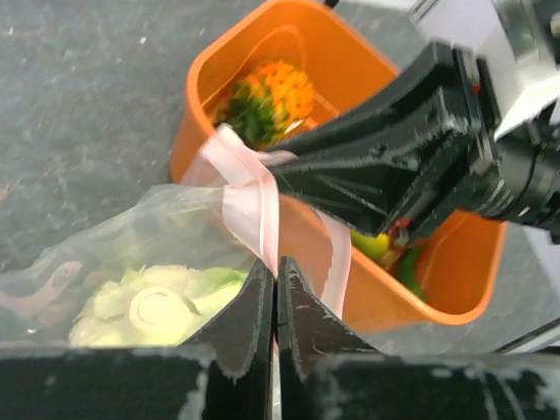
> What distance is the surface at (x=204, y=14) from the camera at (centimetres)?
I'd estimate 68.0 cm.
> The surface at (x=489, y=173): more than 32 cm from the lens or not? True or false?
false
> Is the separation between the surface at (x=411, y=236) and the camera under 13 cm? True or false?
false
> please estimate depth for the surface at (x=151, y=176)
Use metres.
It's roughly 0.525 m from the lens.
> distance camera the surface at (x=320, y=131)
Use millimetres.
The depth is 254 mm.
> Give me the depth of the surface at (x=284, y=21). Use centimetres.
Approximately 53.8 cm.
